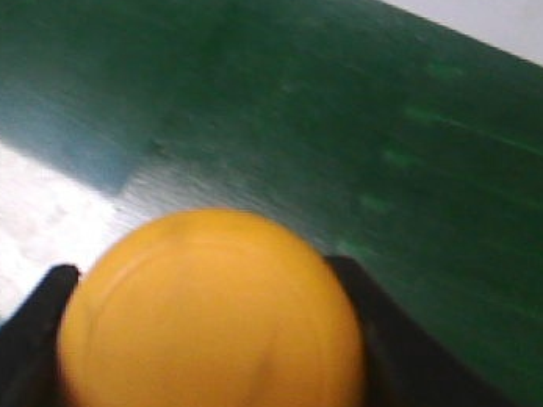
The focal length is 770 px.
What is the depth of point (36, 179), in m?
0.233
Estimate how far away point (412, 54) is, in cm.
23.2
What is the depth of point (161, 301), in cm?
9.1
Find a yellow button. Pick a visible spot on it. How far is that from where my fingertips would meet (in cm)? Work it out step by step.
Where the fingertips would meet: pixel (216, 323), depth ~ 11.7 cm
Yellow button: pixel (213, 360), depth ~ 8.8 cm
Forward = object depth - fingertip depth = 8.8 - 11.7 = -2.9 cm
Right of the fingertips ~ -0.1 cm
Down from the fingertips ~ -0.4 cm
Straight-line distance = sqrt(forward**2 + right**2 + down**2) = sqrt((-2.9)**2 + (-0.1)**2 + (-0.4)**2) = 2.9 cm
